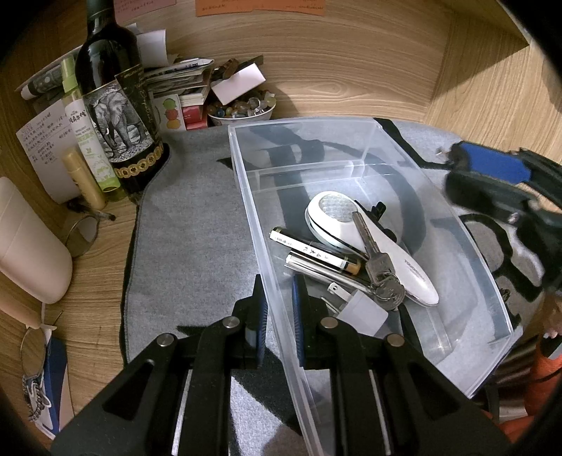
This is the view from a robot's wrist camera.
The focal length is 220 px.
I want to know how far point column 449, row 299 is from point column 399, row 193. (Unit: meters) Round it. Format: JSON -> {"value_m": 0.12}
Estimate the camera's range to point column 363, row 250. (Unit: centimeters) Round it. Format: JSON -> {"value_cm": 16}
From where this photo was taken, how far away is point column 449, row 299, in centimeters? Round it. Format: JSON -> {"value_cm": 16}
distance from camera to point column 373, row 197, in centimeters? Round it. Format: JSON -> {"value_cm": 24}
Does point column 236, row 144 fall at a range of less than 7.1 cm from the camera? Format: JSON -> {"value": false}
